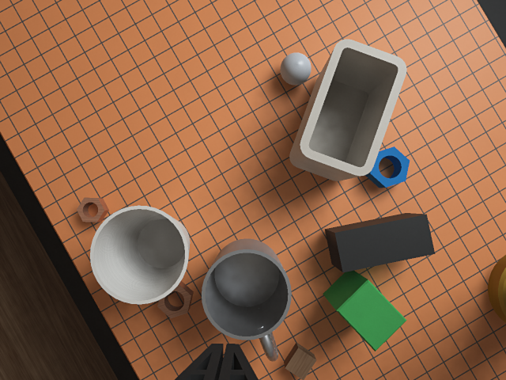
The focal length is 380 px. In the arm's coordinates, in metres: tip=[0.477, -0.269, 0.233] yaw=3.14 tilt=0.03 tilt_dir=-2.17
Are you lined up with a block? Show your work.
Block: at (364, 308)
Where the gripper would land: (240, 250)
Gap right in the image ≈ 0.116 m
Gap up in the image ≈ -0.046 m
Image right, in the arm's axes = (cos(yaw), sin(yaw)) = (cos(3.14), sin(3.14)) = (-1.000, 0.002)
Image up, in the arm's axes = (-sin(yaw), cos(yaw)) = (-0.002, -1.000)
Move = gap right × image right + gap up × image up = 0.116 × (-1.000, 0.002) + (-0.046) × (-0.002, -1.000) = (-0.116, 0.046) m
Goal = tip + move = (0.477, -0.269) + (-0.116, 0.046) = (0.361, -0.223) m
Length of the move = √((-0.116)² + 0.046²) = 0.125 m
Lined up (within 0.02 m)? 0.125 ≥ 0.02, so no
